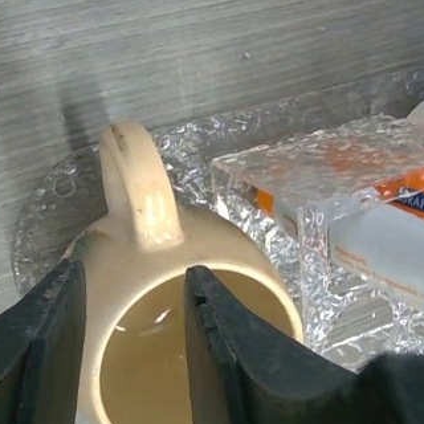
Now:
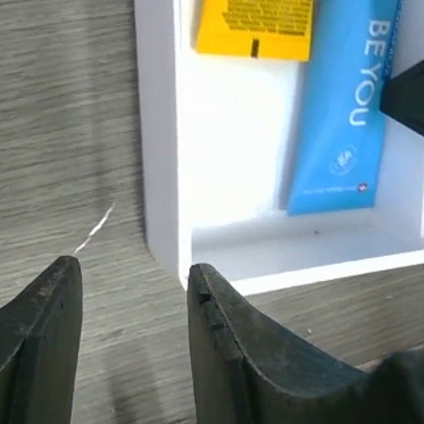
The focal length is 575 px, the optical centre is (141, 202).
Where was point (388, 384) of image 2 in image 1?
on the gripper
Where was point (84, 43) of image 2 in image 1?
out of view
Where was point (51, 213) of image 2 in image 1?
out of view
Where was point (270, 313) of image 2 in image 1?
[209, 33]
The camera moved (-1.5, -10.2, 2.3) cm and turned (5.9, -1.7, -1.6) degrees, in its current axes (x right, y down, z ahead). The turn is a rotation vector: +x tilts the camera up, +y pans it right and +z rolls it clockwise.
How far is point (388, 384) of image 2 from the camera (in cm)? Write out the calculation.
In image 1: it moves with the camera, so can't triangulate
Estimated depth ≈ 3.6 cm
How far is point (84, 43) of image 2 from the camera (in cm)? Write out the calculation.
In image 1: out of view, so can't triangulate
Estimated depth ≈ 21.0 cm
